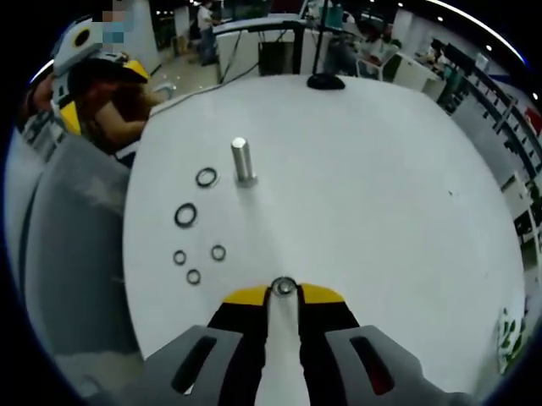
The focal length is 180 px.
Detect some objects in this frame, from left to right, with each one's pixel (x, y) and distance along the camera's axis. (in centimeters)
- silver metal bolt: [240, 146], 17.8 cm
- black round stand base: [323, 80], 36.4 cm

